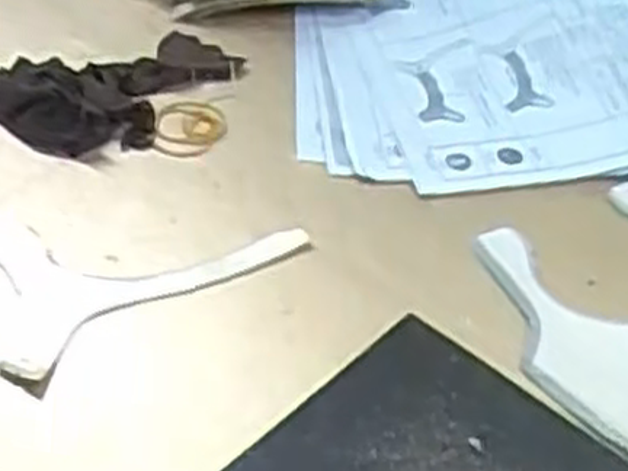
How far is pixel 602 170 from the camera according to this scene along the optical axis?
689mm

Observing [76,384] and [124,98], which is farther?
[124,98]

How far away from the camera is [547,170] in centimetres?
68.8

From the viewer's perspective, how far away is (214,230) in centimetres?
63.2

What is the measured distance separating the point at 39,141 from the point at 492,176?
0.278 metres

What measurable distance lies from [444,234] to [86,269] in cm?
20.9

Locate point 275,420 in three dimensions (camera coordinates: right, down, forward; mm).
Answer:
(-19, 90, 530)

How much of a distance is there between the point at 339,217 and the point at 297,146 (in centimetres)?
6.0

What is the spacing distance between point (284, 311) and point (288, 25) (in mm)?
250

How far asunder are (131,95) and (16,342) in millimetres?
205

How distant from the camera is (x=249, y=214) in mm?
641

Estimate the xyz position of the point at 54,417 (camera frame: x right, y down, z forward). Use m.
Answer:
(-0.130, 0.091, 0.539)

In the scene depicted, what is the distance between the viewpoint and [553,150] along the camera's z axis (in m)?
0.695

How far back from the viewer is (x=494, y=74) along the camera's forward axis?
2.440 feet

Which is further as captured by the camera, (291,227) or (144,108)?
(144,108)

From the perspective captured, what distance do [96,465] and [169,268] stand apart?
13.1 cm

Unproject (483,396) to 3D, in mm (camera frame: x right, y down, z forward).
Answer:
(84, 80, 551)

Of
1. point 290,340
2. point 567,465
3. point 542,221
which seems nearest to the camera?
point 567,465

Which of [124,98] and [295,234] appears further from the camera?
[124,98]

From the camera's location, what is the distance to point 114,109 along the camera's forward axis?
69.6 cm

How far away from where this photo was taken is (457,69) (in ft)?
2.469

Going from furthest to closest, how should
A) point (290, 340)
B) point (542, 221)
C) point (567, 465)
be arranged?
1. point (542, 221)
2. point (290, 340)
3. point (567, 465)

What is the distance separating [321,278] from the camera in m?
0.615
